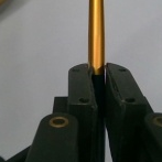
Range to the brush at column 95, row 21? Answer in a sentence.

The brush at column 95, row 21 lies at roughly 93 millimeters from the camera.

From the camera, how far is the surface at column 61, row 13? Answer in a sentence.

In this image, the depth of the surface at column 61, row 13 is roughly 203 millimeters.

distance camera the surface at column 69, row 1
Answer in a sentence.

From the viewpoint of this photo, the surface at column 69, row 1 is 207 millimeters away.

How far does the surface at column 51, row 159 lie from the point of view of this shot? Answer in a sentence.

The estimated depth of the surface at column 51, row 159 from the camera is 57 millimeters.

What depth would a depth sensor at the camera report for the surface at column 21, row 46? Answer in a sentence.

The camera sees the surface at column 21, row 46 at a depth of 194 millimeters.

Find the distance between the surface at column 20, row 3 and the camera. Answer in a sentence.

The surface at column 20, row 3 sits 207 millimeters from the camera.

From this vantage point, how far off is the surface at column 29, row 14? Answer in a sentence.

From where the picture was taken, the surface at column 29, row 14 is about 203 millimeters away.

